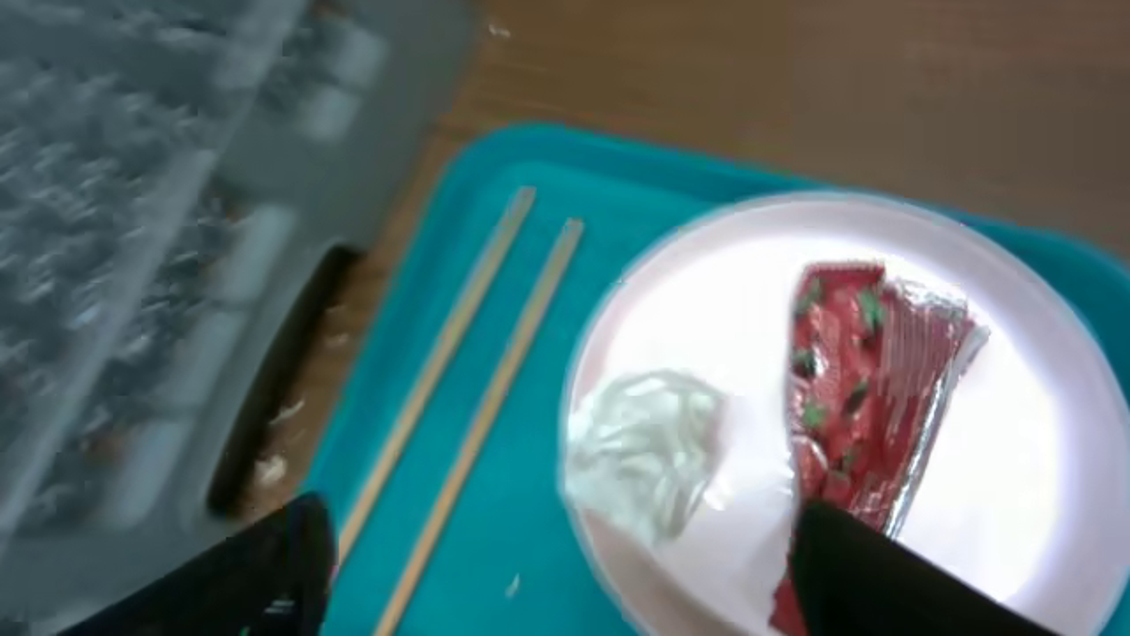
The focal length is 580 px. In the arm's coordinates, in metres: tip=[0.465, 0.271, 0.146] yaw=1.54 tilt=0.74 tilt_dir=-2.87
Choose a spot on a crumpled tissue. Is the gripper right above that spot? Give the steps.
Crumpled tissue: pixel (645, 449)
Where the gripper would land: (657, 496)
Gap right in the picture ≈ -0.005 m
Gap up in the picture ≈ 0.019 m
Picture right, in the arm's axes = (cos(yaw), sin(yaw)) = (cos(1.54), sin(1.54)) = (0.031, 1.000)
Picture up, in the arm's axes = (-sin(yaw), cos(yaw)) = (-1.000, 0.031)
Move = gap right × picture right + gap up × picture up = -0.005 × (0.031, 1.000) + 0.019 × (-1.000, 0.031) = (-0.019, -0.004) m
Target = tip + move = (0.465, 0.271) + (-0.019, -0.004) = (0.446, 0.267) m
Length of the move = √((-0.019)² + (-0.004)²) = 0.019 m
Lined up (within 0.02 m)? 0.019 < 0.02, so yes
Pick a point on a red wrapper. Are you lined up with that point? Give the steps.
Red wrapper: pixel (867, 398)
Where the gripper would land: (657, 496)
Gap right in the picture ≈ 0.078 m
Gap up in the picture ≈ 0.035 m
Picture right, in the arm's axes = (cos(yaw), sin(yaw)) = (cos(1.54), sin(1.54)) = (0.031, 1.000)
Picture up, in the arm's axes = (-sin(yaw), cos(yaw)) = (-1.000, 0.031)
Move = gap right × picture right + gap up × picture up = 0.078 × (0.031, 1.000) + 0.035 × (-1.000, 0.031) = (-0.033, 0.079) m
Target = tip + move = (0.465, 0.271) + (-0.033, 0.079) = (0.432, 0.350) m
Length of the move = √((-0.033)² + 0.079²) = 0.086 m
Lined up (within 0.02 m)? 0.086 ≥ 0.02, so no
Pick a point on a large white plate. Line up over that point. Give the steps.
Large white plate: pixel (1023, 529)
Where the gripper would land: (657, 496)
Gap right in the picture ≈ 0.120 m
Gap up in the picture ≈ -0.009 m
Picture right, in the arm's axes = (cos(yaw), sin(yaw)) = (cos(1.54), sin(1.54)) = (0.031, 1.000)
Picture up, in the arm's axes = (-sin(yaw), cos(yaw)) = (-1.000, 0.031)
Move = gap right × picture right + gap up × picture up = 0.120 × (0.031, 1.000) + (-0.009) × (-1.000, 0.031) = (0.013, 0.120) m
Target = tip + move = (0.465, 0.271) + (0.013, 0.120) = (0.478, 0.391) m
Length of the move = √(0.013² + 0.120²) = 0.121 m
Lined up before moving (within 0.02 m)? 0.121 ≥ 0.02, so no
